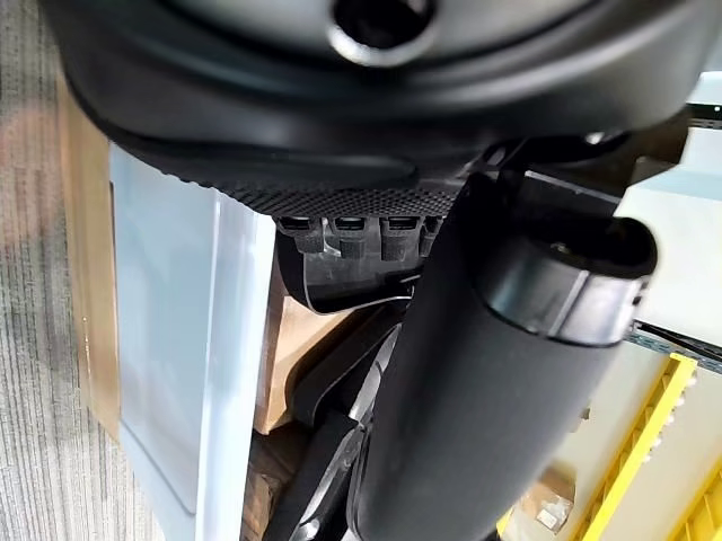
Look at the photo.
Seen from the camera, point x=199, y=176 lies at a depth of 0.065 m.
The estimated depth of point x=300, y=339 from the camera is 0.373 m.
Of point x=49, y=124 and point x=555, y=295, the lower depth value goes to point x=555, y=295.
From the viewpoint of this photo, point x=116, y=405 is 0.493 m away.
Point x=64, y=103 is at a depth of 0.432 m.
The distance from the camera to point x=563, y=167 is 0.060 m.
